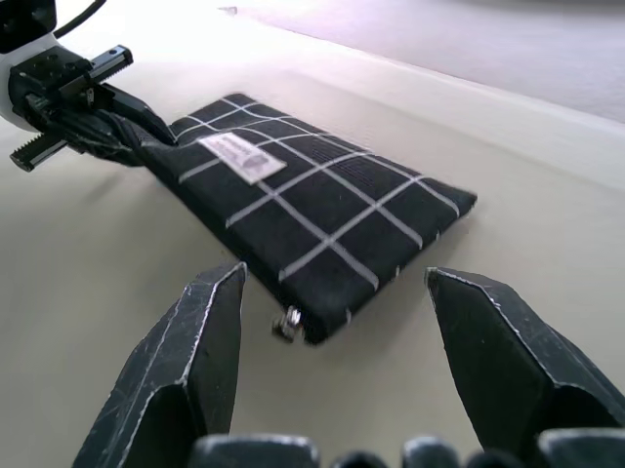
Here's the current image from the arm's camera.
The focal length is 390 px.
Q1. Checking: how far is point (144,360) from point (80,214) (centimetres)?
A1. 25

Q2. Estimate the camera's range to point (223,214). Answer in centimetres.
A2. 19

Q3. Distance of point (65,117) from the lens (centimetres)?
A3. 24

Q4. How much farther into the scene does point (289,132) lie than point (444,229) (centimetres)?
A4. 6

Q5. Along the viewing direction, how far away is point (80,214) (centimetres)?
A5. 27

Q6. Which one is farther, camera-wise: point (144,360) or point (267,277)?
A6. point (267,277)

